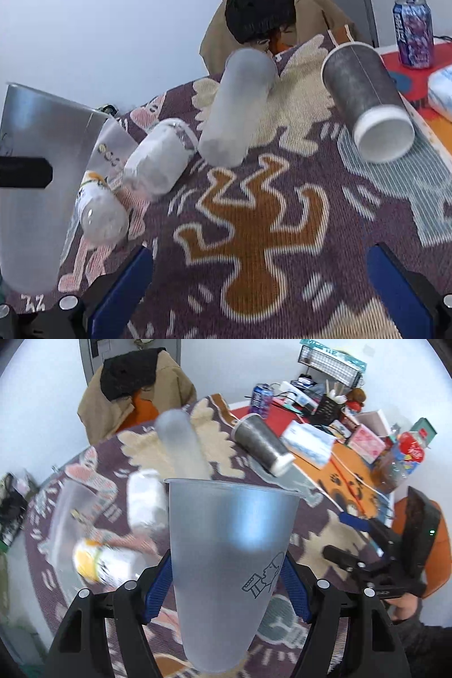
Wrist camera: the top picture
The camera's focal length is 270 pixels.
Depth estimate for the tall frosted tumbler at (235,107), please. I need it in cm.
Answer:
35.7
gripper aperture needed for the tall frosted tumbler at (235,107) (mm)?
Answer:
75
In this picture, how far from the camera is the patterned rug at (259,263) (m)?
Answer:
0.233
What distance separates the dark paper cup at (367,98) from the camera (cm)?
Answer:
24.7
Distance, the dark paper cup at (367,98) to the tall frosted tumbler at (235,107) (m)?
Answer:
0.176
